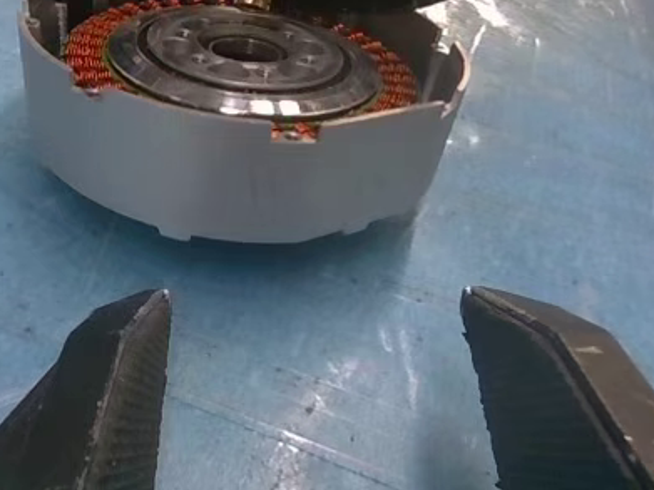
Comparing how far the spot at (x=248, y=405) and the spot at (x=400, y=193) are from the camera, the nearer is the spot at (x=248, y=405).
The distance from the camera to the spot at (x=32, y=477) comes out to 6.1 cm.
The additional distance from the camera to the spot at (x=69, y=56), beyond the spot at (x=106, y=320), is 3.9 cm.
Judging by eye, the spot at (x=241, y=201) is 11.2 cm from the camera.
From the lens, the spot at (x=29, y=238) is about 12.5 cm away.
